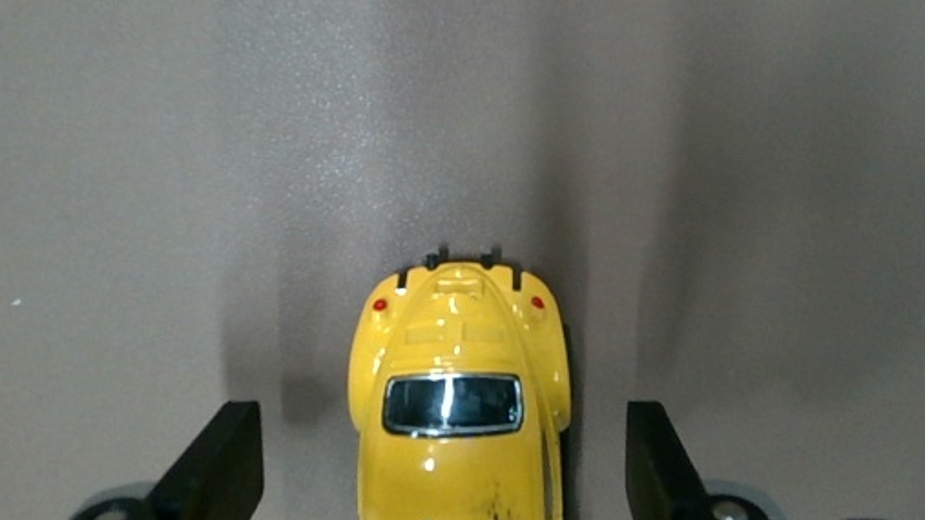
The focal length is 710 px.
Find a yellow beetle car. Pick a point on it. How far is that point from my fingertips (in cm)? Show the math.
Where the fingertips would meet: pixel (444, 423), depth ≈ 16.4 cm
Yellow beetle car: pixel (460, 438), depth ≈ 12.5 cm
Forward = object depth - fingertip depth = 12.5 - 16.4 = -3.9 cm
Right of the fingertips ≈ 0.5 cm
Down from the fingertips ≈ -1.2 cm
Total distance = √(forward² + right² + down²) = √((-3.9)² + 0.5² + (-1.2)²) = 4.1 cm
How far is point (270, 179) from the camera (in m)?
0.159
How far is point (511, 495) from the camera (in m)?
0.125
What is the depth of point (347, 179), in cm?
15.8
